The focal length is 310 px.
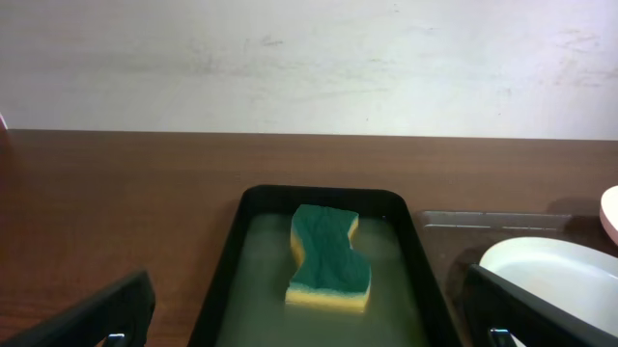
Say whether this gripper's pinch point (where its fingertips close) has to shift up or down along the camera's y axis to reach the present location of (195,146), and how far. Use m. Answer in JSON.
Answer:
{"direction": "up", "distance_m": 0.084}

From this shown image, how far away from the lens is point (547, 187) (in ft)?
1.567

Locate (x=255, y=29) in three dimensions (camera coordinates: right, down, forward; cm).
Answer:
(-9.3, -24.7, 53.2)

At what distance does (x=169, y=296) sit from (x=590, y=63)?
78.6 cm

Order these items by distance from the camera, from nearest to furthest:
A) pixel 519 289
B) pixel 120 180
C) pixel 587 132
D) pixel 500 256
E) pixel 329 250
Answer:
1. pixel 519 289
2. pixel 329 250
3. pixel 500 256
4. pixel 120 180
5. pixel 587 132

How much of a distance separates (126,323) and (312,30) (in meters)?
0.540

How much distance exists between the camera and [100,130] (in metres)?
0.609

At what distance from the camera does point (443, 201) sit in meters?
0.436

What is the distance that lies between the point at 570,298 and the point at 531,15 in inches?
18.99

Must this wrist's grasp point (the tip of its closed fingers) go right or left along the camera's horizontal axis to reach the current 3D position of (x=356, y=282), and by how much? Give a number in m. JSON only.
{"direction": "right", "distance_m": 0.041}

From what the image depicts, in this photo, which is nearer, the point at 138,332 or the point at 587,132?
the point at 138,332

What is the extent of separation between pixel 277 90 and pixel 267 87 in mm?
18

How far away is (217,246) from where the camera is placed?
34.2 cm

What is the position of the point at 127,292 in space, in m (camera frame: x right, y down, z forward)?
(-0.048, 0.031, 0.082)

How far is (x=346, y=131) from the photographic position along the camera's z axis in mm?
630

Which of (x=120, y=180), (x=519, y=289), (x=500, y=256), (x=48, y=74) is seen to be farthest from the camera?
(x=48, y=74)

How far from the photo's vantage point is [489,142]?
2.051ft

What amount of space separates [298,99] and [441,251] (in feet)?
1.236

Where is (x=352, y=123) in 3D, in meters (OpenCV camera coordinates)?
(0.086, -0.100, 0.624)

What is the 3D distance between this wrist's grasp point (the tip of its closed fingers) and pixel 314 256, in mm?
198

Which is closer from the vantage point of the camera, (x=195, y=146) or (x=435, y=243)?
(x=435, y=243)

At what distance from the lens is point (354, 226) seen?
1.123ft

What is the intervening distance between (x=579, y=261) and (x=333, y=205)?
265 mm

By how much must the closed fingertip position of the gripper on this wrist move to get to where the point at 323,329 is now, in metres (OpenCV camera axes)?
(0.012, 0.094, 0.161)

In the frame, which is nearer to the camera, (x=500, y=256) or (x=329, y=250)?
(x=329, y=250)

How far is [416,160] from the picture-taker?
0.545 metres

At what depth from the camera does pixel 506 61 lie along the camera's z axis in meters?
0.573
